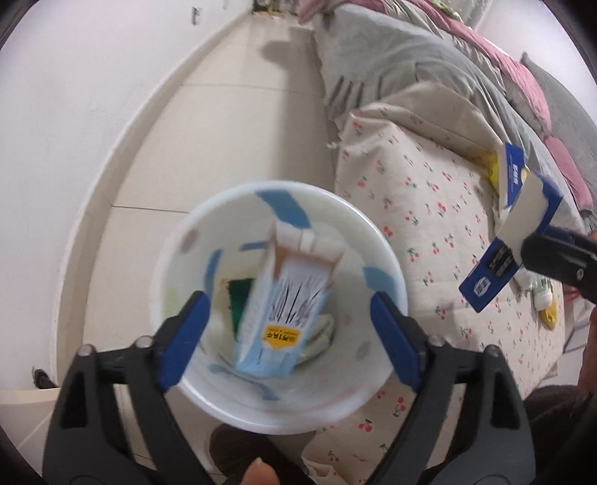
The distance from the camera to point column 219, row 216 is 17.3 cm.
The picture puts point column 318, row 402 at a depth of 13.7 cm.
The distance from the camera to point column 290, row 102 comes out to 73.4 cm.
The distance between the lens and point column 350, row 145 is 26.9 cm.
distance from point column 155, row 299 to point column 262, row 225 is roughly 12.3 cm
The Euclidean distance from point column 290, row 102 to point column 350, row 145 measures 59.7 cm.
